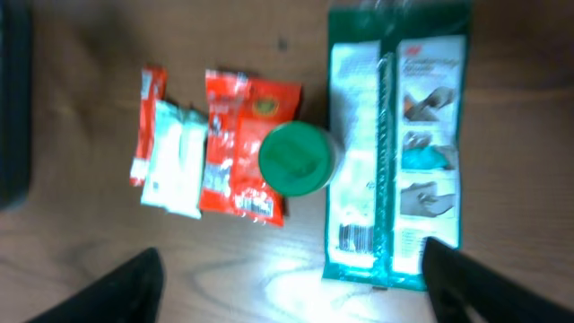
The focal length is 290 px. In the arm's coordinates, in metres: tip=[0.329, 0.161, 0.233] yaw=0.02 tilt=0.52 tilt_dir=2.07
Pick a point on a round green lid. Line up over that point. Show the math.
Round green lid: pixel (296, 153)
Going straight down, the gripper lands at: (340, 198)
Error right in the image ≈ -0.030 m
Error up in the image ≈ 0.045 m
Image right, in the arm's axes = (cos(yaw), sin(yaw)) = (cos(0.02), sin(0.02)) = (1.000, 0.020)
Image up, in the arm's axes = (-sin(yaw), cos(yaw)) = (-0.020, 1.000)
Move = error right × image right + error up × image up = -0.030 × (1.000, 0.020) + 0.045 × (-0.020, 1.000) = (-0.031, 0.044) m
New position = tip + move = (0.329, 0.161) + (-0.031, 0.044) = (0.298, 0.205) m
Distance to move = √((-0.031)² + 0.044²) = 0.054 m
Lined up before the move (within 0.02 m)? 0.054 ≥ 0.02, so no
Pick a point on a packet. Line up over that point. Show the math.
Packet: pixel (254, 103)
Going straight down, the gripper lands at: (340, 198)
Error right in the image ≈ -0.092 m
Error up in the image ≈ 0.104 m
Image right, in the arm's axes = (cos(yaw), sin(yaw)) = (cos(0.02), sin(0.02)) = (1.000, 0.020)
Image up, in the arm's axes = (-sin(yaw), cos(yaw)) = (-0.020, 1.000)
Move = error right × image right + error up × image up = -0.092 × (1.000, 0.020) + 0.104 × (-0.020, 1.000) = (-0.094, 0.102) m
New position = tip + move = (0.329, 0.161) + (-0.094, 0.102) = (0.235, 0.263) m
Distance to move = √((-0.094)² + 0.102²) = 0.139 m
Lined up before the move (within 0.02 m)? 0.139 ≥ 0.02, so no
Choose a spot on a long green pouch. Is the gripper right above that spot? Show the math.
Long green pouch: pixel (397, 43)
Going straight down, the gripper lands at: (340, 198)
Error right in the image ≈ 0.060 m
Error up in the image ≈ 0.162 m
Image right, in the arm's axes = (cos(yaw), sin(yaw)) = (cos(0.02), sin(0.02)) = (1.000, 0.020)
Image up, in the arm's axes = (-sin(yaw), cos(yaw)) = (-0.020, 1.000)
Move = error right × image right + error up × image up = 0.060 × (1.000, 0.020) + 0.162 × (-0.020, 1.000) = (0.057, 0.163) m
New position = tip + move = (0.329, 0.161) + (0.057, 0.163) = (0.386, 0.324) m
Distance to move = √(0.057² + 0.163²) = 0.173 m
Lined up (within 0.02 m)? 0.173 ≥ 0.02, so no
